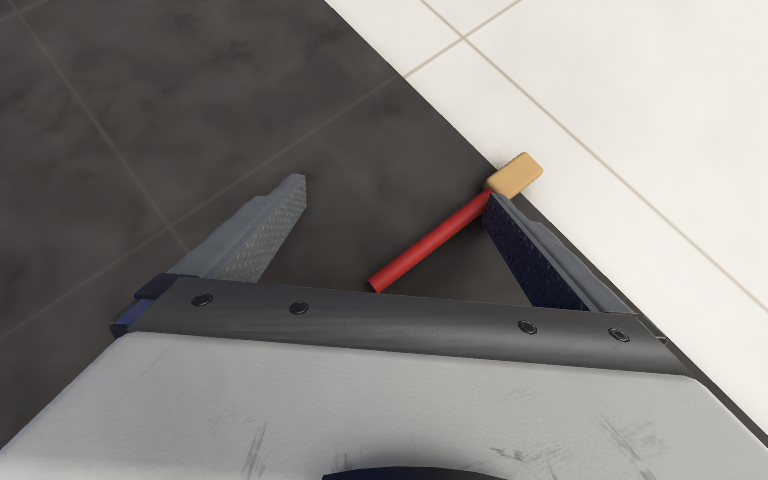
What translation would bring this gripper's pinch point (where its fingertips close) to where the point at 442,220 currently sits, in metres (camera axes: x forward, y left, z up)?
(0.010, -0.035, -0.014)

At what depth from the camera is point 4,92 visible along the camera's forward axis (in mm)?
227

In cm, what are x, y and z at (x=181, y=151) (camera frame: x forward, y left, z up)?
(22.1, 15.5, 6.8)

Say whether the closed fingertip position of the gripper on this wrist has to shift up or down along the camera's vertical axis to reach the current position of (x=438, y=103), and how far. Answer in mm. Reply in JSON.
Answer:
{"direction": "up", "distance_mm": 91}

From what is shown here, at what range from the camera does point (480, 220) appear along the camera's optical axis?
0.22 metres

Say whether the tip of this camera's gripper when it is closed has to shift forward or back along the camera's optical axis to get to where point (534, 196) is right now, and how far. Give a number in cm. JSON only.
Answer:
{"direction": "forward", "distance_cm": 2.8}

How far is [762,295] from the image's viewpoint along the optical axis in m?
0.22

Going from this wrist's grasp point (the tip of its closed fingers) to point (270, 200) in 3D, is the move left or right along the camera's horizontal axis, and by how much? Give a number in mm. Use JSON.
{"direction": "left", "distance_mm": 69}

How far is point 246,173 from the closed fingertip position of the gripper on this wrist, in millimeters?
116

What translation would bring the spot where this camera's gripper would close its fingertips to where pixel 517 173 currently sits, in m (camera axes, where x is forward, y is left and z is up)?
(0.003, -0.088, 0.019)

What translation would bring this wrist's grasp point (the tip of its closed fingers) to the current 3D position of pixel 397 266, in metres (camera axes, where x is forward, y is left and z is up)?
(-0.015, 0.000, -0.046)

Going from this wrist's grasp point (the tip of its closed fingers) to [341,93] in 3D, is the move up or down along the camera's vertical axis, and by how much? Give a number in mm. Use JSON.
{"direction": "up", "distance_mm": 94}

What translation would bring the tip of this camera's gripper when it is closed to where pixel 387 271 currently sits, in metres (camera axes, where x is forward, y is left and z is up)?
(-0.016, 0.007, -0.050)

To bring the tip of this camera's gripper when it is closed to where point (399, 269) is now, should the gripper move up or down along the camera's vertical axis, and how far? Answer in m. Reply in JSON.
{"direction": "down", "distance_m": 0.048}

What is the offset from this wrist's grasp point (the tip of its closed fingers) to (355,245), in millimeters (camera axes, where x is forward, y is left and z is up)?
(2, 29, -33)

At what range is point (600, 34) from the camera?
28.5cm

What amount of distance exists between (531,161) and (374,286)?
0.15m

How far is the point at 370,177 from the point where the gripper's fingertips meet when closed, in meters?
0.03
